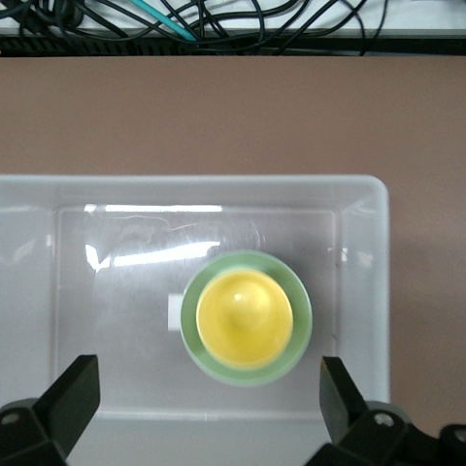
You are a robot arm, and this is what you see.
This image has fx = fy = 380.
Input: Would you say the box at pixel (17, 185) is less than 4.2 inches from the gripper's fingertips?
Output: Nope.
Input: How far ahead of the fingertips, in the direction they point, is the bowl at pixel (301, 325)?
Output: 16.8 centimetres.
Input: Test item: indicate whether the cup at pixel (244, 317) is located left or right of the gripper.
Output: Right.
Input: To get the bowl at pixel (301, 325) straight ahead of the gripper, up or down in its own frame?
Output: Down.
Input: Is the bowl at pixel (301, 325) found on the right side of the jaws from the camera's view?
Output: Yep.
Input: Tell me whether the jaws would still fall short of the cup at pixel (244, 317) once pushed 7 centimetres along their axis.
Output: Yep.
